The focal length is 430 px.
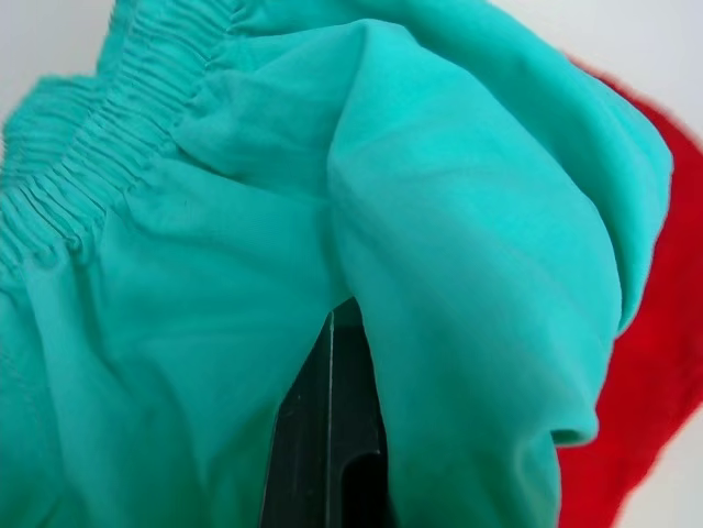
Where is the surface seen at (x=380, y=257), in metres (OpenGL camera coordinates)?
(0.004, 0.001, -0.073)

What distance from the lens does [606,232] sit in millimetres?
90

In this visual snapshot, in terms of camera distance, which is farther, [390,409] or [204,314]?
[204,314]

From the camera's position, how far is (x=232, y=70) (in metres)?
0.112

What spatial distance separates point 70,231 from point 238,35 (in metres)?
0.068

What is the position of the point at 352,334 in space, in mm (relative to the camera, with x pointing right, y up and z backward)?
(0, -11, -68)

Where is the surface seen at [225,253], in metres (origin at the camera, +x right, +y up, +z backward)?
(-0.031, 0.002, -0.103)

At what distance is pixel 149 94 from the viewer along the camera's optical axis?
0.116 meters

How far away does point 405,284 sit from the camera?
68 mm

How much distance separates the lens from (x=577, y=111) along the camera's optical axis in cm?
10.0

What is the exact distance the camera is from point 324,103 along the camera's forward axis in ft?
0.335

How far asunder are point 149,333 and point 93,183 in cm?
4.6

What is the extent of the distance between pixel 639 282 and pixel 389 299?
61 millimetres

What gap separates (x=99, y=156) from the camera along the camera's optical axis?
0.375ft

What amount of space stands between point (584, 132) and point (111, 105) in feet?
0.401

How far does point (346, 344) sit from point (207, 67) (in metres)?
0.090

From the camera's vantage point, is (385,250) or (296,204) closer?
(385,250)

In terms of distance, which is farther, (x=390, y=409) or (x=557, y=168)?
(x=557, y=168)

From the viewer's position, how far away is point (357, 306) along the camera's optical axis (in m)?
0.067

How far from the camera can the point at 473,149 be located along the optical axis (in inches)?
3.40

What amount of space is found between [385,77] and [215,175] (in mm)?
48
